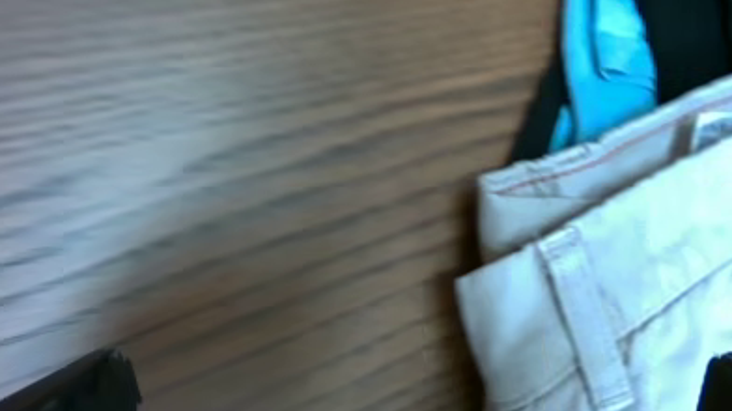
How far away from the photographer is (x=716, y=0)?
199mm

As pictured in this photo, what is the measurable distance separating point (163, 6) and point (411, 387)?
0.476ft

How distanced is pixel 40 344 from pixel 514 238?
0.14 m

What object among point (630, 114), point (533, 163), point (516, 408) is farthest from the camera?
point (630, 114)

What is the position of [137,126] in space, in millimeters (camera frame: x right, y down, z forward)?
(-68, -24, 185)

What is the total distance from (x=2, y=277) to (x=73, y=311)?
0.02m

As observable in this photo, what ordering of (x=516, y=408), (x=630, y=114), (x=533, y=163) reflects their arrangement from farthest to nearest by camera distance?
(x=630, y=114) > (x=533, y=163) > (x=516, y=408)

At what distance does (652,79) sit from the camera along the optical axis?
0.21m

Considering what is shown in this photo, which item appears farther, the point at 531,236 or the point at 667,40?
the point at 667,40

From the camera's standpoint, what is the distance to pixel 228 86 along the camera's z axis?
0.632 feet

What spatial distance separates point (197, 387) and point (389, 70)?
11.7cm

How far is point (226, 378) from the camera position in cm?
18.9

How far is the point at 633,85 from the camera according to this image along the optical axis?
0.21 meters

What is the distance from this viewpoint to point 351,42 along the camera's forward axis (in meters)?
0.20

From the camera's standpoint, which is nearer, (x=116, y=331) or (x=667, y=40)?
(x=116, y=331)

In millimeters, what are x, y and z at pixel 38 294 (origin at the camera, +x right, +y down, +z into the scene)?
(-90, 24, 177)

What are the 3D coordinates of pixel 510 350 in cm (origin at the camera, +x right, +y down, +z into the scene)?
(4.0, 4.0, 16.7)

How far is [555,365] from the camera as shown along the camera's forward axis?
0.17 metres

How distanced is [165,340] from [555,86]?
0.506ft

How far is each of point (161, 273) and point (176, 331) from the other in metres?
0.02

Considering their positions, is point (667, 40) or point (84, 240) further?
point (667, 40)

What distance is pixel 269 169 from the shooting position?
19.5cm

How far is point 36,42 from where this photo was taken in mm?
179
